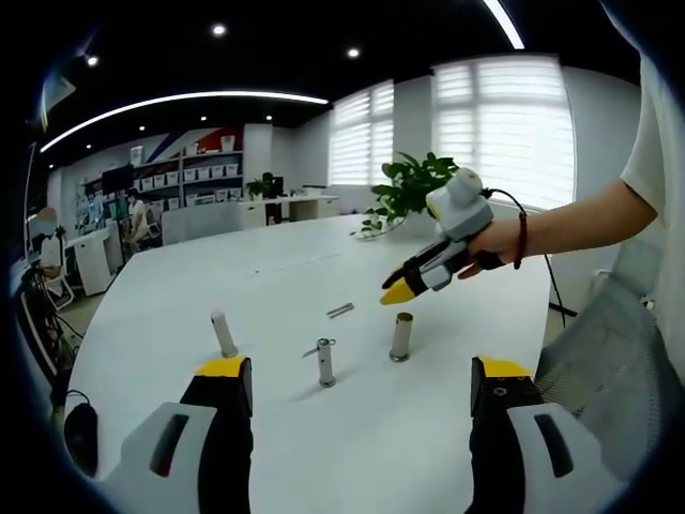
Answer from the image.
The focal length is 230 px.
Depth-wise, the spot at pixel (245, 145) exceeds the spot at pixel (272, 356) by 408.2 cm.
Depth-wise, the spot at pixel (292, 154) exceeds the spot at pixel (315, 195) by 158.6 cm.
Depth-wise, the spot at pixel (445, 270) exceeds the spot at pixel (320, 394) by 4.1 cm.
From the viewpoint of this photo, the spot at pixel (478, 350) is 27.4 cm away.
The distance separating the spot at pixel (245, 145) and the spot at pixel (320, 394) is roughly 566.0 cm.
